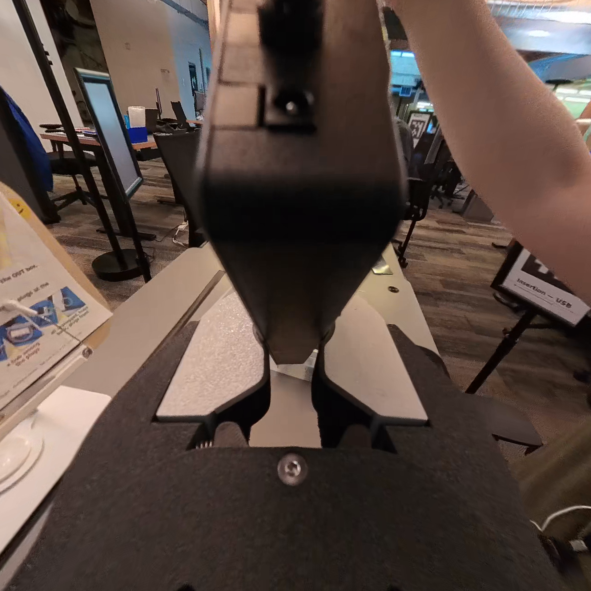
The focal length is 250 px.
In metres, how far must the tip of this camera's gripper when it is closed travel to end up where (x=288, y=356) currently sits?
0.050

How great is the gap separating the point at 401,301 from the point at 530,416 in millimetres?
1175

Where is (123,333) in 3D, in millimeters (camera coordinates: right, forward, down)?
(-367, 529, 80)

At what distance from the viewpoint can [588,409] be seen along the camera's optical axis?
1304 millimetres

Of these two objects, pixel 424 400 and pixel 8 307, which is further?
pixel 8 307

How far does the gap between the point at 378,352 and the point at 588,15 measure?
7191 millimetres

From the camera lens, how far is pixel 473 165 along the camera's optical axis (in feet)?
0.824

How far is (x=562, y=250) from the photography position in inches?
9.67

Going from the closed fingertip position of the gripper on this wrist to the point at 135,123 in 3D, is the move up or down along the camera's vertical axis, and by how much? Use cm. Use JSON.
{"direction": "up", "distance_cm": 130.9}

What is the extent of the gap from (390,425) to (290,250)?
2.04 inches

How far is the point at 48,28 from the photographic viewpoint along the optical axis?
3.702 metres

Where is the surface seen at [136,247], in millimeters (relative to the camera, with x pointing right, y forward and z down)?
(-617, 965, -185)

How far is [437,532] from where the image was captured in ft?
0.137

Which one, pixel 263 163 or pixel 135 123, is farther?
pixel 135 123

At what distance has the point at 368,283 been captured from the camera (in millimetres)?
782

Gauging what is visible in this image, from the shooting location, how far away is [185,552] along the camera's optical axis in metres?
0.039

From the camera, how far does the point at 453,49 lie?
0.199m

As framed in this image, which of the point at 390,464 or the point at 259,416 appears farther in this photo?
the point at 259,416

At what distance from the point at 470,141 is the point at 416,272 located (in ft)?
7.528

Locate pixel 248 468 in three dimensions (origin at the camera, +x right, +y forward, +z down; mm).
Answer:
(-9, 49, 34)

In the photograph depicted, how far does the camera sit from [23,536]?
0.915ft

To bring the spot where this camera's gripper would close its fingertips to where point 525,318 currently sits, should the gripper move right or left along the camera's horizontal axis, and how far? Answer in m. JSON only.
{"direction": "right", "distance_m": 0.693}

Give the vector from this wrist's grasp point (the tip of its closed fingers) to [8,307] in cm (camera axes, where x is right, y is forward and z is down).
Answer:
(-30.4, 12.0, 2.1)

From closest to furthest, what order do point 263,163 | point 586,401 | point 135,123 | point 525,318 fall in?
point 263,163 < point 525,318 < point 586,401 < point 135,123

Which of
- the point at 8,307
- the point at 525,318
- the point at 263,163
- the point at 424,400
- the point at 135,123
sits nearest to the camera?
the point at 263,163

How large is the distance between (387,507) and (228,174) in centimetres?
6.1

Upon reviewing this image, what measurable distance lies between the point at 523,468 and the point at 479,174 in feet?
1.757
